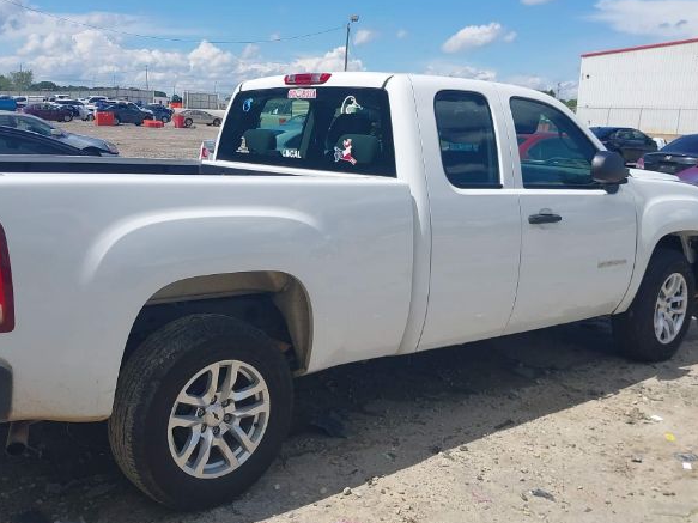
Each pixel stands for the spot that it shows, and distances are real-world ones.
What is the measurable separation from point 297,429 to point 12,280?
2.20 m

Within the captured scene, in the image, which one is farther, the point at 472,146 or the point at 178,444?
the point at 472,146

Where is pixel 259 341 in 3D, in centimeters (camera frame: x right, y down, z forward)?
(-41, 37, 362)

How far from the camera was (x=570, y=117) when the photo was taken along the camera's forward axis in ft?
17.6

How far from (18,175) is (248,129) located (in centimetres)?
257

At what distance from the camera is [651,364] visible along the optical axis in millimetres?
6232

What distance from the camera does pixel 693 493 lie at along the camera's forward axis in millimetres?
4172

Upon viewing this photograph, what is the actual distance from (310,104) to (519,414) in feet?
7.64

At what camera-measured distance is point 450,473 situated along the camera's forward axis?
4.18 metres

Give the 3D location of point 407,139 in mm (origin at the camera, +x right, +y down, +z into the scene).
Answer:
(311, -656, 4309)

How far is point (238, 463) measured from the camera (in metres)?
3.65

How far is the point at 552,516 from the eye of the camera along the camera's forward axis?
150 inches

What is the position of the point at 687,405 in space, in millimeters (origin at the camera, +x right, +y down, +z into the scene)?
(2234, 952, 5439)

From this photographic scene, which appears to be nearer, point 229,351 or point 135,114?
point 229,351

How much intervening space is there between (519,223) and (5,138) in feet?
16.4

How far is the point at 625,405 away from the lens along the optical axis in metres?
5.34

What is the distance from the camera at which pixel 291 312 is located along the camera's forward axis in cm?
391

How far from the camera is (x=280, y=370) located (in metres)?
3.72

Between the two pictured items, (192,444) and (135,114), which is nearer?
(192,444)

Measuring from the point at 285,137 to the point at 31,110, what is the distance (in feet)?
174

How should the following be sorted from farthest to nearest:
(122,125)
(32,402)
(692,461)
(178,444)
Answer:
(122,125)
(692,461)
(178,444)
(32,402)

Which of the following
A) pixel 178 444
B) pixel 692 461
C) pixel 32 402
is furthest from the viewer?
pixel 692 461

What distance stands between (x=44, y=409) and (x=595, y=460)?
2969 mm
